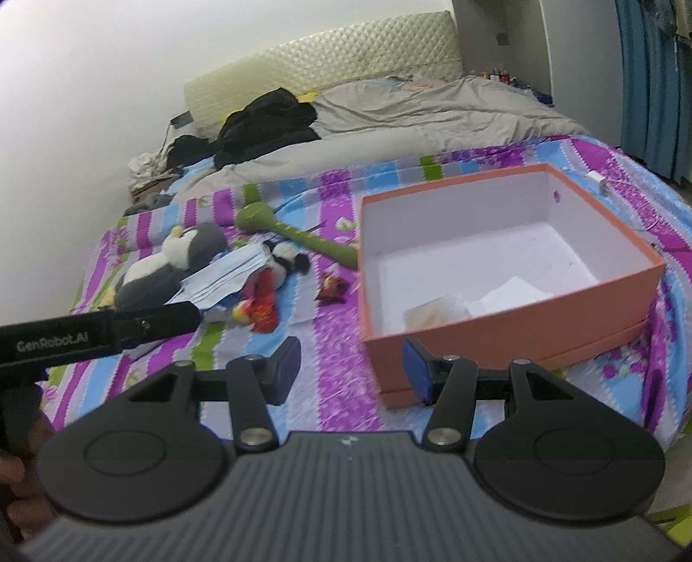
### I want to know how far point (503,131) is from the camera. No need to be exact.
The camera is 0.8 m from point (503,131).

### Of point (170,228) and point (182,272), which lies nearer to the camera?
Point (182,272) is closer to the camera.

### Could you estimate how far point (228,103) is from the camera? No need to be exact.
Somewhere near 1.8 m.

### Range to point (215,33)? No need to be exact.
1.6 m, roughly.

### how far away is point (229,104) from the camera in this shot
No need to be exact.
Close to 1.8 m.

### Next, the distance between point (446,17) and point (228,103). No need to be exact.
I get 1.5 m.

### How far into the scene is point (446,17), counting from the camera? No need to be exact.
It's roughly 1.5 m from the lens.

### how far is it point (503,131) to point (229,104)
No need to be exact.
I'd say 1.7 m.

